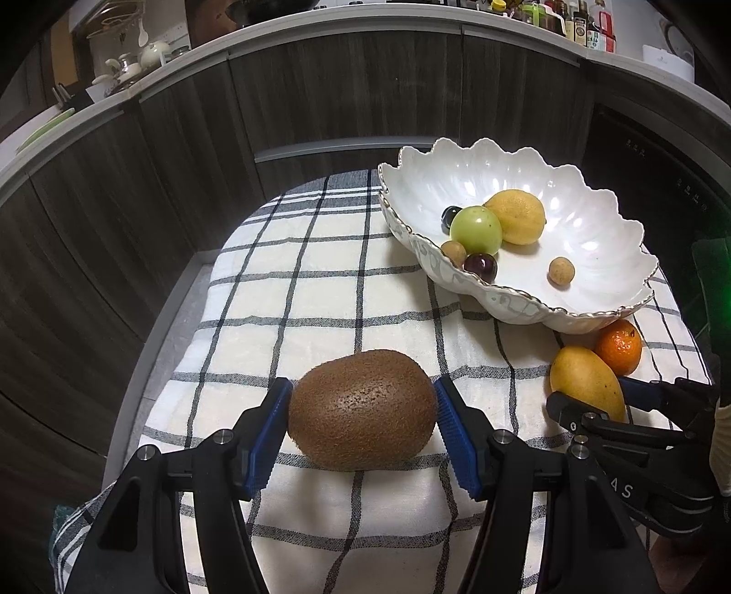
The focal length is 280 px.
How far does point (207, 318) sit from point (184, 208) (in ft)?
2.835

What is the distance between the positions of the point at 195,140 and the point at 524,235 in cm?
89.6

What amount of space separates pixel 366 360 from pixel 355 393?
16 mm

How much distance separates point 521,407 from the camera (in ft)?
0.524

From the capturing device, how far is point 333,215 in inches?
12.54

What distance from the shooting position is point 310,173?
0.749 meters

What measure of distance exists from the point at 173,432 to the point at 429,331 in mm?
212

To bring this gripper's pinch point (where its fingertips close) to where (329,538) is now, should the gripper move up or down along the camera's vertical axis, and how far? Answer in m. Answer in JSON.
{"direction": "down", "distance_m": 0.093}

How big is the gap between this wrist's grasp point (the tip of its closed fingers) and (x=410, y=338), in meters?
0.083

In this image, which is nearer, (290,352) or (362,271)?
(290,352)

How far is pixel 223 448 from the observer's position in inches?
2.55

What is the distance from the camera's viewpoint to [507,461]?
0.060 meters

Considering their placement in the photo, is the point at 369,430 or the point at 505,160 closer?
the point at 369,430

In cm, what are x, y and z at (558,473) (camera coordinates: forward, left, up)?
(5.6, -5.7, -4.7)

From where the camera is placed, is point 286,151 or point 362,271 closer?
point 362,271

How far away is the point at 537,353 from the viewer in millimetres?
183

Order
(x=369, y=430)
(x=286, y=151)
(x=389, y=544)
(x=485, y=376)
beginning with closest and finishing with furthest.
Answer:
(x=369, y=430) < (x=389, y=544) < (x=485, y=376) < (x=286, y=151)

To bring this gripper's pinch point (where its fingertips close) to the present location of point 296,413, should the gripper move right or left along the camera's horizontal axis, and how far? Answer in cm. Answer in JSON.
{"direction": "left", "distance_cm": 2.4}

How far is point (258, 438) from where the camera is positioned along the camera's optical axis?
0.237 ft

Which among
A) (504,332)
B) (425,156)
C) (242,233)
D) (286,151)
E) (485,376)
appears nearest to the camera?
(485,376)

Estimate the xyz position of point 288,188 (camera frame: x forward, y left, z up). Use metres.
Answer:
(0.789, 0.230, 0.381)

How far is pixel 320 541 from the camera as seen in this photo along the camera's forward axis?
4.65 inches

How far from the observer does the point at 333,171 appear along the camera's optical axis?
2.441 feet

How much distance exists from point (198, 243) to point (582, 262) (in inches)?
45.92

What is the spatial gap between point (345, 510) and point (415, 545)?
0.046m

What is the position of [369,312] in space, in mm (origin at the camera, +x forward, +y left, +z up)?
(222, -5, -1)

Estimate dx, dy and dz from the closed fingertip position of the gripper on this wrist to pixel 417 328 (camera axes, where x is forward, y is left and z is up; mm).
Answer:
(79, -42, 22)
